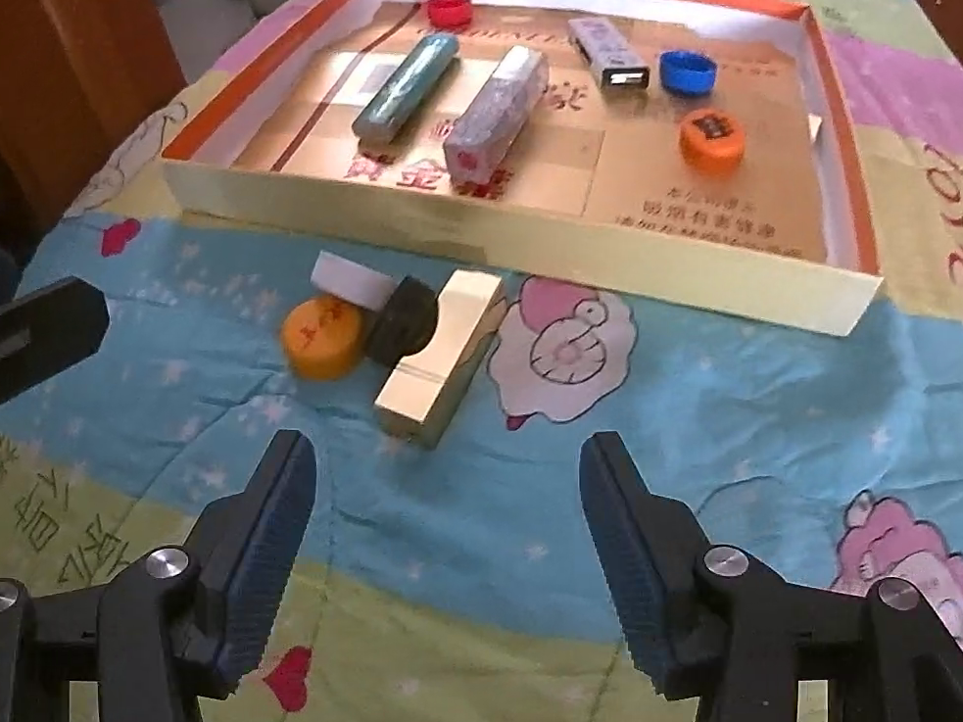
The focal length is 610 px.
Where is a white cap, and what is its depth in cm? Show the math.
Position in the image: (352, 278)
Opposite edges: (314, 267), (389, 297)
Size in pixels = sqrt((389 - 314)^2 + (297 - 267)^2) = 81 px
True size: about 2.9 cm
Distance from the camera = focal length * true size / size in pixels = 610 * 2.9 / 81 = 21.8 cm
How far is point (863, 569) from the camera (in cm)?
13.6
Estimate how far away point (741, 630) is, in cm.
6.0
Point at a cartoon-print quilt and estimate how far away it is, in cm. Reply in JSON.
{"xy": [660, 420], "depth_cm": 17.9}
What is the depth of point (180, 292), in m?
0.239
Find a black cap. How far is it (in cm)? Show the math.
Position in the image: (403, 319)
Opposite edges: (380, 366), (428, 286)
Size in pixels = sqrt((428 - 380)^2 + (366 - 286)^2) = 93 px
True size: about 3.1 cm
Distance from the camera = focal length * true size / size in pixels = 610 * 3.1 / 93 = 20.3 cm
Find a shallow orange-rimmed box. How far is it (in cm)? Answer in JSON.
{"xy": [513, 244], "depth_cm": 21.5}
